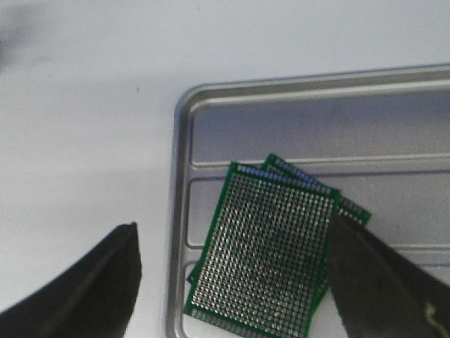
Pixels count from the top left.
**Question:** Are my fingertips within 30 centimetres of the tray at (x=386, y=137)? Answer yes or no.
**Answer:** Yes

